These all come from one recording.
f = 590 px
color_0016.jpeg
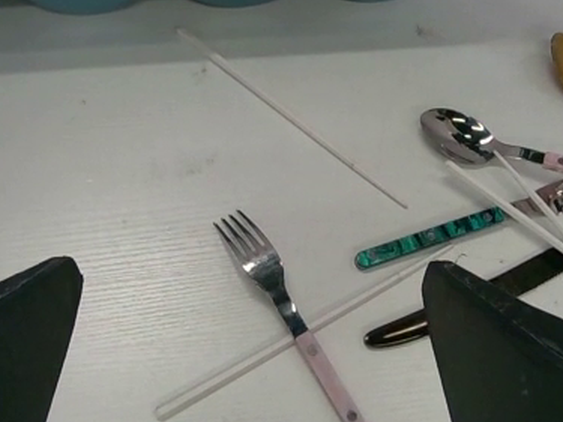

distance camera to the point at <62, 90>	0.441m
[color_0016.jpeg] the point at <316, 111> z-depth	0.457m
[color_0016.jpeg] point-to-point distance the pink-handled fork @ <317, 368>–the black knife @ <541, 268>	0.178m
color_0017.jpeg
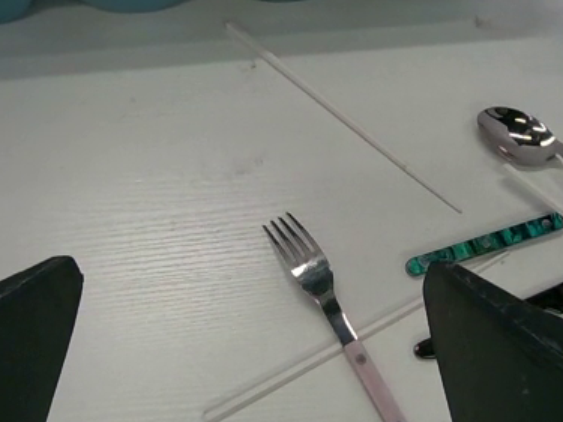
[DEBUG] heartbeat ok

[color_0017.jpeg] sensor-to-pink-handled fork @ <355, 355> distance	0.375m
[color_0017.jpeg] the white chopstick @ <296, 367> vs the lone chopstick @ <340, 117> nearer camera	the white chopstick
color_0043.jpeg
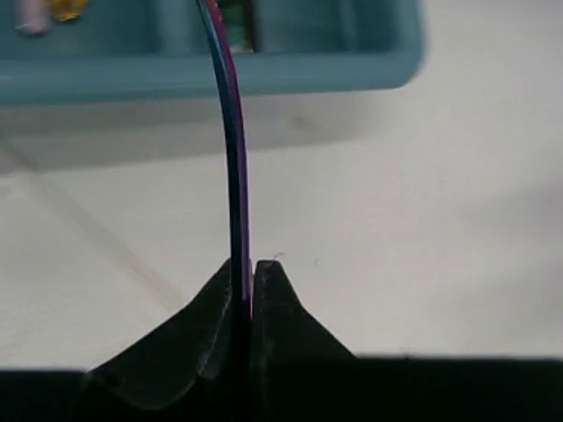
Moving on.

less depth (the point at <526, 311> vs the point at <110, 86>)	the point at <110, 86>
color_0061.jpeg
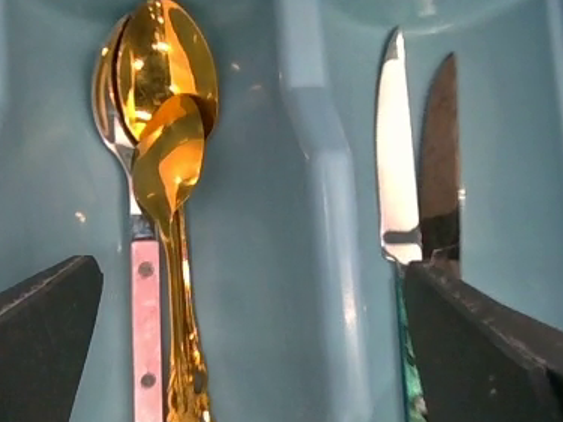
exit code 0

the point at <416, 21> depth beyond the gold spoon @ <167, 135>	0.035m
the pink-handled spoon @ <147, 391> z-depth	0.238m
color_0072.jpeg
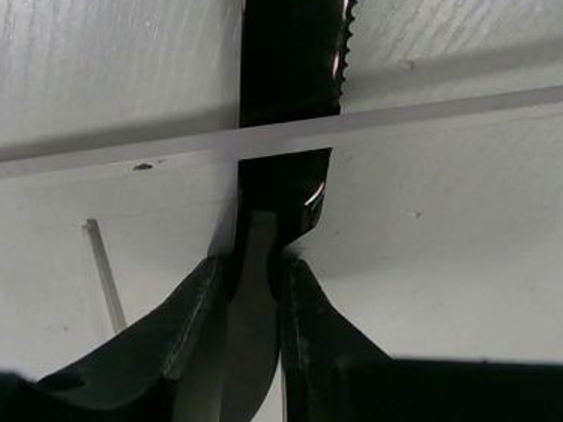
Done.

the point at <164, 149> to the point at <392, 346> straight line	0.093m
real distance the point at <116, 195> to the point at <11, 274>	0.041m
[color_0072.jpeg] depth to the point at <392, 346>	0.173m
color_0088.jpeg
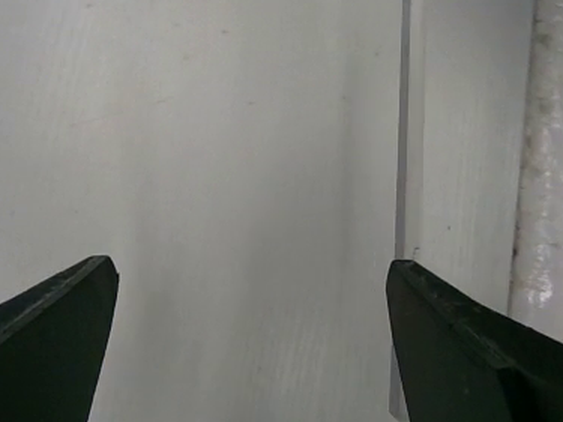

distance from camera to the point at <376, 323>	0.307m
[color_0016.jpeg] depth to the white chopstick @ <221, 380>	0.364m
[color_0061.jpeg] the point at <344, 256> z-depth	0.194m
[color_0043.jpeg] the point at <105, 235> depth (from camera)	0.338m
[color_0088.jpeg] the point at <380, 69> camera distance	0.331m
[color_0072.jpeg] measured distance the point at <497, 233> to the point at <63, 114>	0.102m
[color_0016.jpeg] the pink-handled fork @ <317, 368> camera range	0.373m
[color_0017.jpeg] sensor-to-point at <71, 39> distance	0.459m
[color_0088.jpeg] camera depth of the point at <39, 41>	0.269m
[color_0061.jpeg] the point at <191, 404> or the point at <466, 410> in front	the point at <466, 410>
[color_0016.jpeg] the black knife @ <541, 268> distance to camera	0.418m
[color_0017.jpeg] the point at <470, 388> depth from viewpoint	0.118m
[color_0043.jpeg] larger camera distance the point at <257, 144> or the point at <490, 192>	the point at <490, 192>
